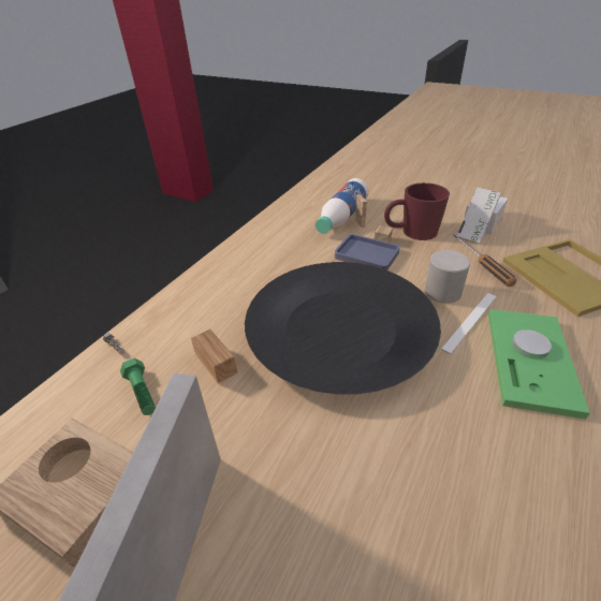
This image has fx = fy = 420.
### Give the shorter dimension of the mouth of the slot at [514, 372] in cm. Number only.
0.9

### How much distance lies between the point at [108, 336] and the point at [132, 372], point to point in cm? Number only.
9.6

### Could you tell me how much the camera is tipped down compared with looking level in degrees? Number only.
40

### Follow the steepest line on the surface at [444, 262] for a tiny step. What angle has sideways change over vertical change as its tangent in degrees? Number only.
89

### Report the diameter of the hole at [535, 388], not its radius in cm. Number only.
1.4

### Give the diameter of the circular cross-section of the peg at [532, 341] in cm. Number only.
4.4

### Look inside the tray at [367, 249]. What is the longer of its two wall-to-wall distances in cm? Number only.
8.9

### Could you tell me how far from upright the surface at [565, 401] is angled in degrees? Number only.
90

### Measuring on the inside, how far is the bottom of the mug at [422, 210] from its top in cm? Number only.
7.6

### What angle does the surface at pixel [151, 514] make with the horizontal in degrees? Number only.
90

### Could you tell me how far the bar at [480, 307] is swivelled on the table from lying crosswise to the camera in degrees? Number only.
49

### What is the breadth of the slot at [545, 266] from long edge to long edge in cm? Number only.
3.3

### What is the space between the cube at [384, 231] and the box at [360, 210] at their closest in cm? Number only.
4.3

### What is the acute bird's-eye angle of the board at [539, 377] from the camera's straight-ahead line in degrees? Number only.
15

